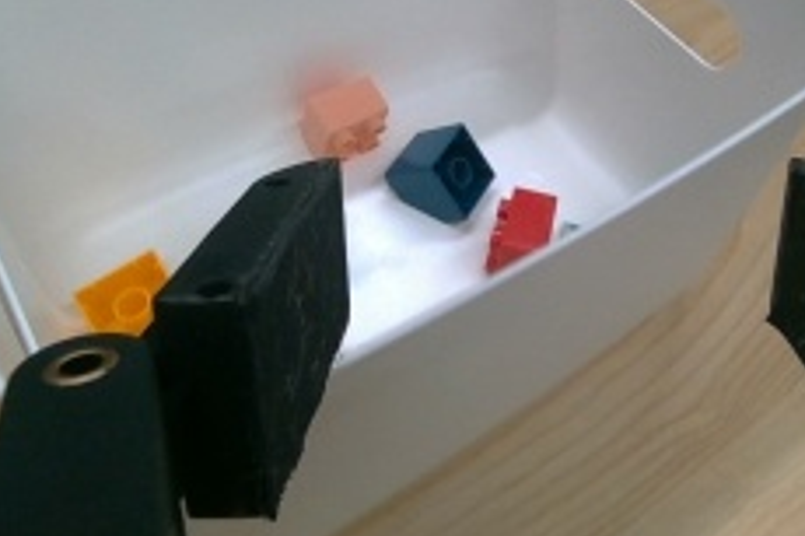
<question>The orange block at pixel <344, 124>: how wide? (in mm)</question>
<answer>~41 mm</answer>
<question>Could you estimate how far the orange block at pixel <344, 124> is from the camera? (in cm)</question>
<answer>~33.1 cm</answer>
